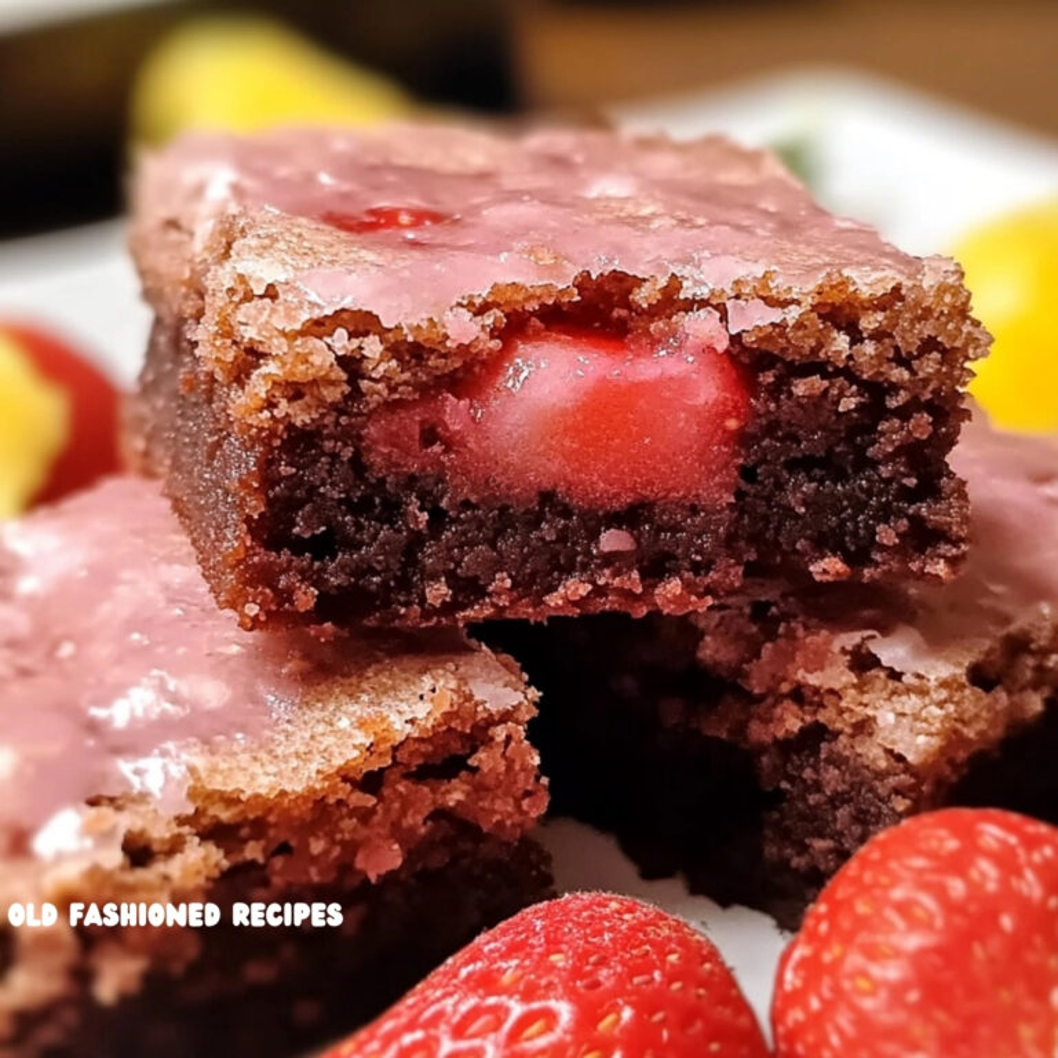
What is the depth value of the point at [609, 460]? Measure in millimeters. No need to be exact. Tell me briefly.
Roughly 149 millimeters from the viewpoint.
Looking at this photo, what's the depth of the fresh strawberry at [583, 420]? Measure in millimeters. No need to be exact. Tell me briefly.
About 147 millimeters.
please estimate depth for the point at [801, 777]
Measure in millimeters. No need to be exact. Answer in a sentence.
I'd say 154 millimeters.
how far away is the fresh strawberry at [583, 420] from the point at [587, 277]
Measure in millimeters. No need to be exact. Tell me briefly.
10 millimeters or so.
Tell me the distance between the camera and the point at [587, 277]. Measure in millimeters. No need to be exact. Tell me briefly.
Estimated at 146 millimeters.
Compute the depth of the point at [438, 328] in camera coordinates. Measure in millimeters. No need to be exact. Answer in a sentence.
The point at [438, 328] sits about 143 millimeters away.
